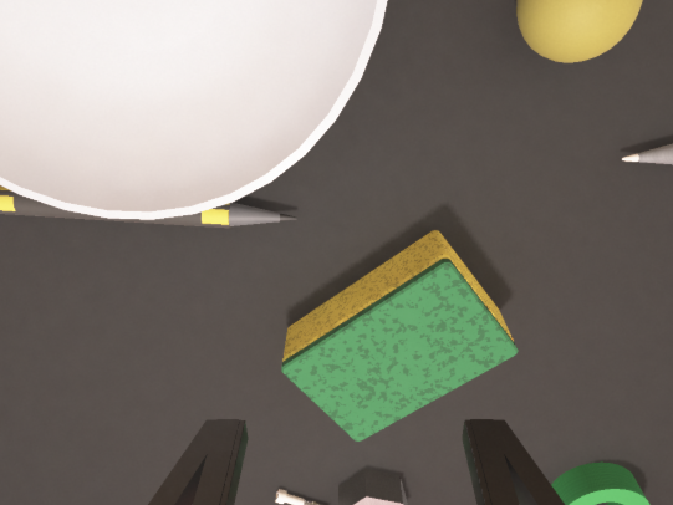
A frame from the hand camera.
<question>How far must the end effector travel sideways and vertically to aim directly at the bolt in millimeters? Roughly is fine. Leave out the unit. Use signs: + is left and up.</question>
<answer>29, -229</answer>
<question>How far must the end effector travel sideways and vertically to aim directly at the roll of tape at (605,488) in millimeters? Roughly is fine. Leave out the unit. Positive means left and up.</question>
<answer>-146, -200</answer>
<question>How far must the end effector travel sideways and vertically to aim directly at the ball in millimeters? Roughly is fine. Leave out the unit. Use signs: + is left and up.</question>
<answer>-70, 46</answer>
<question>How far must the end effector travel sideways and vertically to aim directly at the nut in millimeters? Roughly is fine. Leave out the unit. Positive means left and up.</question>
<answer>-15, -206</answer>
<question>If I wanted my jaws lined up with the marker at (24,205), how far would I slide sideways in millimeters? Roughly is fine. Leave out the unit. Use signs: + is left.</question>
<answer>139</answer>
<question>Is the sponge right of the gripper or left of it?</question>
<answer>right</answer>
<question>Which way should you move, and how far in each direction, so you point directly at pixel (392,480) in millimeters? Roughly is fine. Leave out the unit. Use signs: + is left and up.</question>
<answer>-27, -210</answer>
